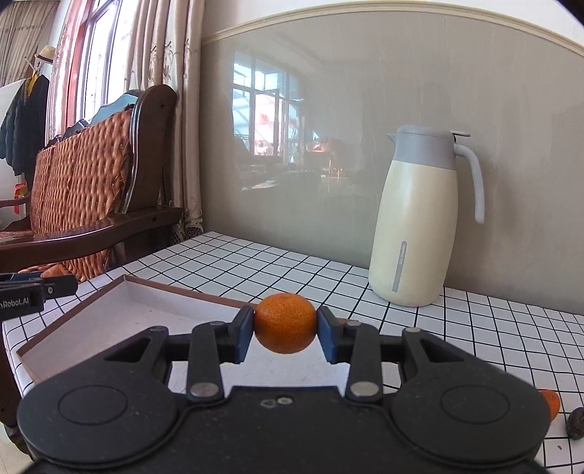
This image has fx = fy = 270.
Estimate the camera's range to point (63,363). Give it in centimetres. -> That's 22.5 cm.
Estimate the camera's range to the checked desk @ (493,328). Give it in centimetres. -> That's 32.1 cm.
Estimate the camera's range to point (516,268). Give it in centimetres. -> That's 39.2 cm.
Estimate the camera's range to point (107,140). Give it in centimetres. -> That's 62.6 cm.
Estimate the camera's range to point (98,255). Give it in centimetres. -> That's 62.7 cm.
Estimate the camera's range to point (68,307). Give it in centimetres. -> That's 33.2 cm.
